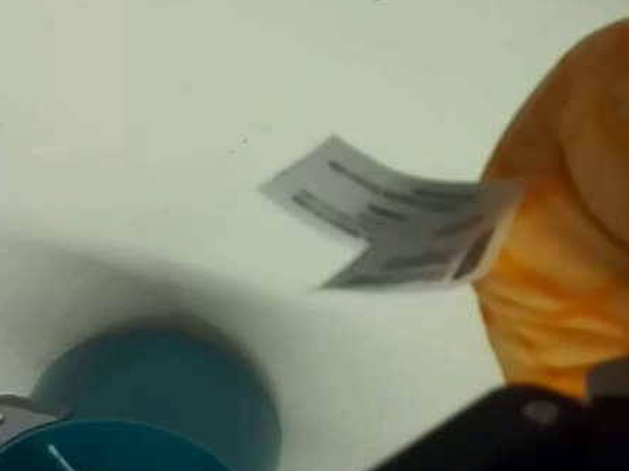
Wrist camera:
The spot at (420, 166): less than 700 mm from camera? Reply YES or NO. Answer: YES
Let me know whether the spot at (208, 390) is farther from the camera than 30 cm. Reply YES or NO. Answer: YES
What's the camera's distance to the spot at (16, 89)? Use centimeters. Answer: 43.3 cm
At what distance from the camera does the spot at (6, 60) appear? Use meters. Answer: 0.429 m
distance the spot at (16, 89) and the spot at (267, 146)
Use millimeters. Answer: 96 mm
